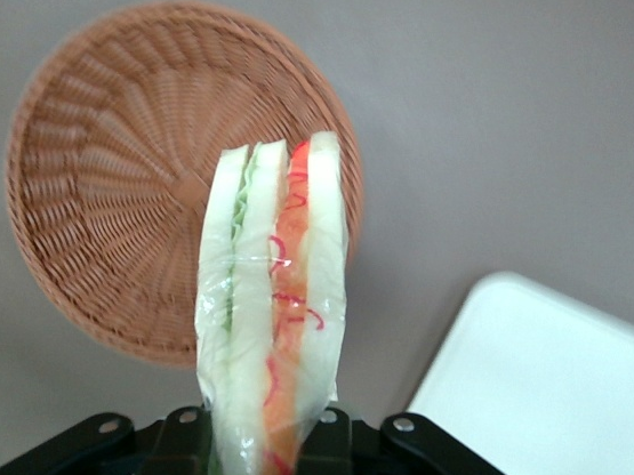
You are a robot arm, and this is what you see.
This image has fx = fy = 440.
How far is the spot at pixel (628,429) from where the picture was taken in inches? A rough figure will do.
=> about 17 in
How far is the spot at pixel (96,303) from where the picture was taken in inches? A rough figure will do.
=> about 15 in
How far is the spot at pixel (598,263) from where the picture was taken in inches? A rough figure will do.
=> about 16 in
How far is the spot at pixel (53,198) from where the picture was taken in inches? A rough figure will do.
=> about 15 in
How far is the spot at pixel (219,410) from where the picture was taken in inches? A rough figure will do.
=> about 5 in
How far is the spot at pixel (64,377) from where the picture was taken in inches? A rough figure will do.
=> about 17 in
how about the spot at pixel (15,292), is it farther than 10 in from the camera
=> yes
